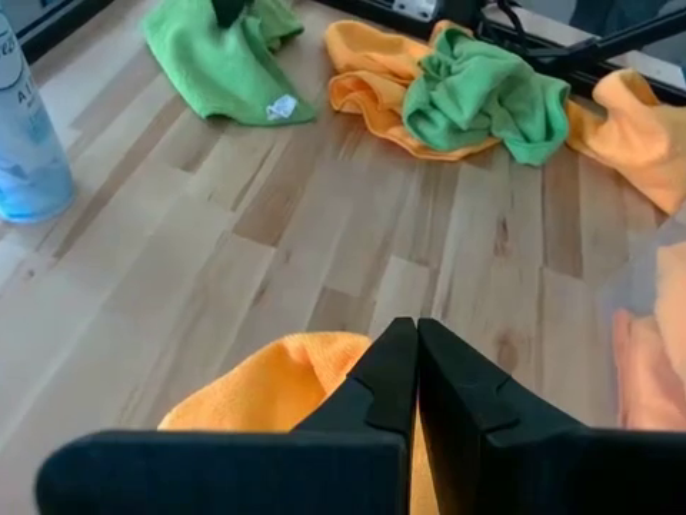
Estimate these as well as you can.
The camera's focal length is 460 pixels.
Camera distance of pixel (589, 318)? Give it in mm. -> Around 384mm
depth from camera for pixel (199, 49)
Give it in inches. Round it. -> Around 18in
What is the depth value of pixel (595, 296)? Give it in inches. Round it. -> Around 16in
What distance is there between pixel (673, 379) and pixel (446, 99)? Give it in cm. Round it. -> Around 30cm
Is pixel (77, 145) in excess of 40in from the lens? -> No
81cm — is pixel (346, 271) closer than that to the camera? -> Yes
